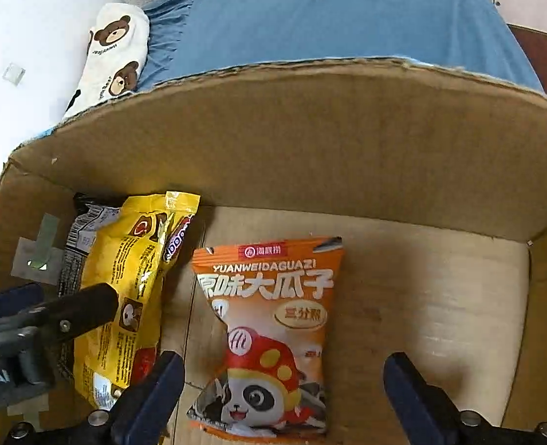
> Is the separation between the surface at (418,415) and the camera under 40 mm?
No
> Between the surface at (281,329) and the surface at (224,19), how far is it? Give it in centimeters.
approx 105.8 cm
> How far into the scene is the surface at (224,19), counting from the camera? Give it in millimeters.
Depth: 856 mm.
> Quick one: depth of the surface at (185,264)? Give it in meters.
Its depth is about 0.174 m.
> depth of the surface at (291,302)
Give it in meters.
Estimated at 0.125 m.
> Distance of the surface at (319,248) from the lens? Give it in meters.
It's roughly 0.133 m from the lens.
